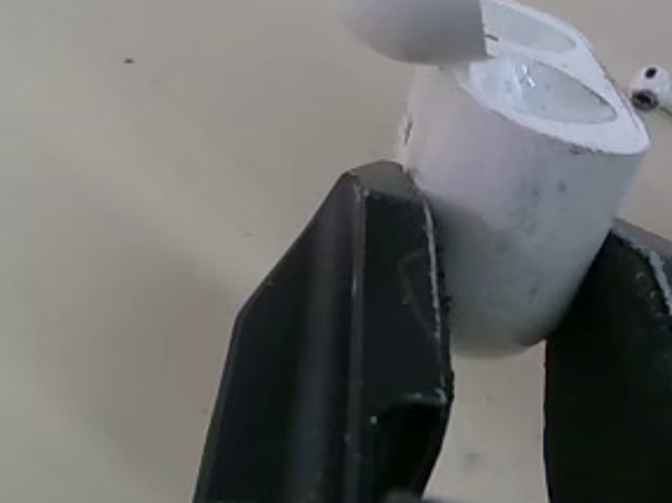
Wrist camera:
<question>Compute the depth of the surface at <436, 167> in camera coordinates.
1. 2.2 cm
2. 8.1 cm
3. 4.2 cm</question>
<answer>2</answer>
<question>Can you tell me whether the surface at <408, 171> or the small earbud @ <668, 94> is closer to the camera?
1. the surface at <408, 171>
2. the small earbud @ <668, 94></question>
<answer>1</answer>
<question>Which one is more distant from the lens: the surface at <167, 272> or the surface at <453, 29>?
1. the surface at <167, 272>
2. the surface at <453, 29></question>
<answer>1</answer>
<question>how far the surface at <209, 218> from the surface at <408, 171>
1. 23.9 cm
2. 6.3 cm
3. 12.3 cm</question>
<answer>3</answer>
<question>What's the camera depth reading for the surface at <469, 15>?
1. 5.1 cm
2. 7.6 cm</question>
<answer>2</answer>
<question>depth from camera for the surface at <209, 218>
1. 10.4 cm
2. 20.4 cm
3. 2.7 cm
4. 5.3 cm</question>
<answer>2</answer>
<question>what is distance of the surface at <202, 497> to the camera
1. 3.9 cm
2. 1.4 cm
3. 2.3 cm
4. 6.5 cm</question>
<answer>4</answer>
